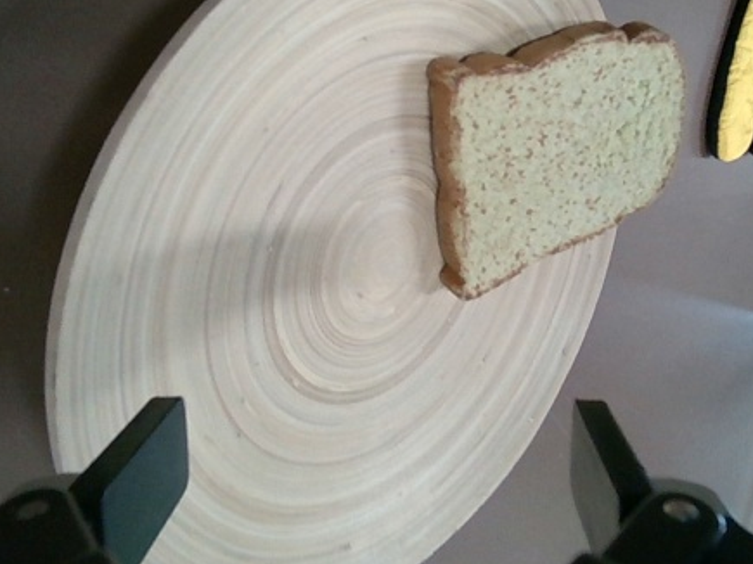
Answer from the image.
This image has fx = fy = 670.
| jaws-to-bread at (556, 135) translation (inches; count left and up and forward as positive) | -2.9, 2.9, 6.2 |
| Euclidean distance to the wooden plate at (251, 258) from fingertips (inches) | 4.0 |
